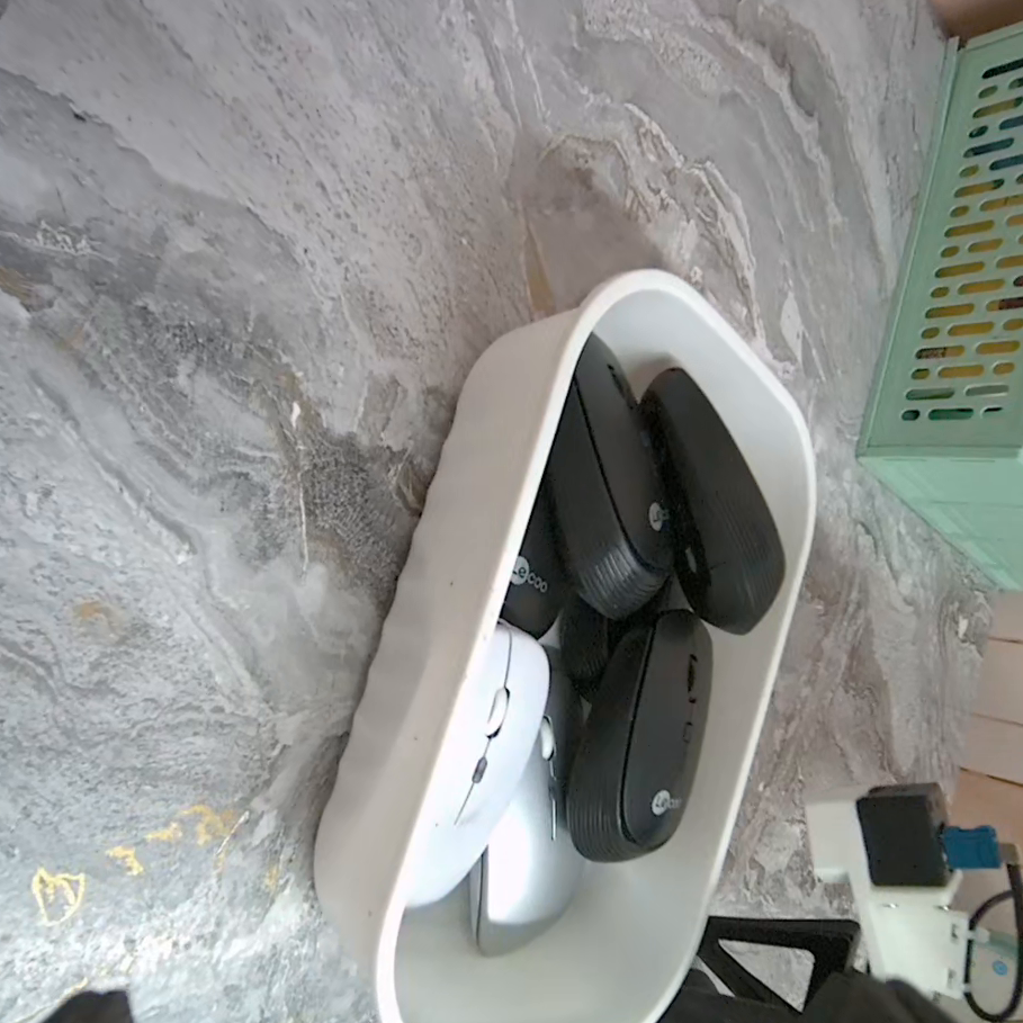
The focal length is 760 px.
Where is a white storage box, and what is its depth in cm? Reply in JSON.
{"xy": [556, 1005], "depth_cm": 28.0}
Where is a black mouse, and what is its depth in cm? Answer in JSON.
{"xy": [631, 775], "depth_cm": 26.9}
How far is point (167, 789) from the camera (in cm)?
22.5
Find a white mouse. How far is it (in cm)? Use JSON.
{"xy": [503, 700], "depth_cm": 24.2}
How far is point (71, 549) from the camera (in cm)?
20.1
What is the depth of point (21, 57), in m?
0.18
